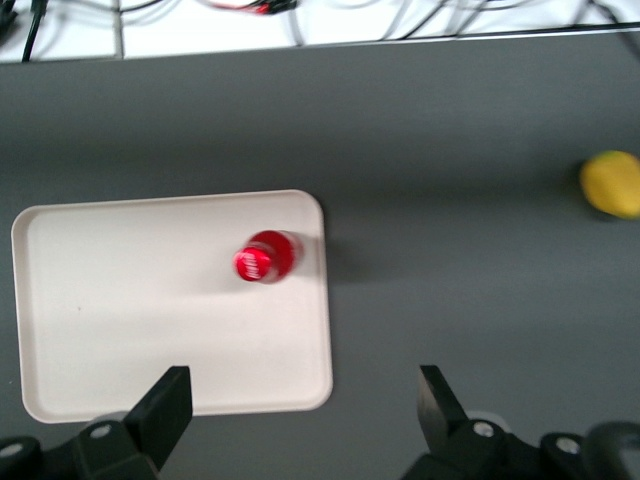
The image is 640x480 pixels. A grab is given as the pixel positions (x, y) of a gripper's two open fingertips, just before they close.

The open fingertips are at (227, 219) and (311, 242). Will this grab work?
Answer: No

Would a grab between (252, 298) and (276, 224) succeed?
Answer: Yes

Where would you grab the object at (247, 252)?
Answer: [[225, 238], [301, 277]]

